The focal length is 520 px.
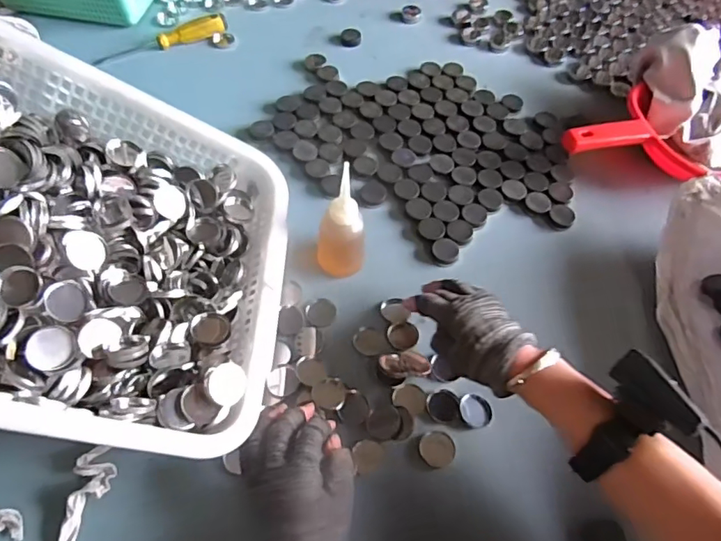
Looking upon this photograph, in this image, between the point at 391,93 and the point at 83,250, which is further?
the point at 391,93

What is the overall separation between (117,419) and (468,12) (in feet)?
2.78

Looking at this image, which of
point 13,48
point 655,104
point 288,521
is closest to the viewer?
point 288,521

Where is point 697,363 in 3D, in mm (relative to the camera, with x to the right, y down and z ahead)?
(367, 101, 563)

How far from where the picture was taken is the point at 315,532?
0.41 m

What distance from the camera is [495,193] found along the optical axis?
67.7 centimetres

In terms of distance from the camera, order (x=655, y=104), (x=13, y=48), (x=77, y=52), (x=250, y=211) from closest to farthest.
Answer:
(x=13, y=48) → (x=250, y=211) → (x=655, y=104) → (x=77, y=52)

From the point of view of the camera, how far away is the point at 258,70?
0.84 metres

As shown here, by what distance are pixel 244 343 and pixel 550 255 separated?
1.266 ft

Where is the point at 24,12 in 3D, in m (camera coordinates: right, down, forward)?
(-0.544, -0.417, 0.834)

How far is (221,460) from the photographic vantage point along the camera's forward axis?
49.9 centimetres

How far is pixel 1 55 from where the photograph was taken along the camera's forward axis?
18.42 inches

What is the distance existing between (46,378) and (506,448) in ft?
1.37

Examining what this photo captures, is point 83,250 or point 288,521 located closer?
point 288,521

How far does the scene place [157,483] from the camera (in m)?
0.48

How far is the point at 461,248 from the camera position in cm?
64.0

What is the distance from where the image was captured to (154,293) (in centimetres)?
49.3

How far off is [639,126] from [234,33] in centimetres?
63.1

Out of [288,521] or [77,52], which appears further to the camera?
[77,52]

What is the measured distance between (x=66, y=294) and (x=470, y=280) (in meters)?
0.43

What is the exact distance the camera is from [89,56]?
0.81 m

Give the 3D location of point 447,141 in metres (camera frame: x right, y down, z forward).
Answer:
(0.122, -0.180, 0.722)

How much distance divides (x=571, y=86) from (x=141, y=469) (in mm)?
787
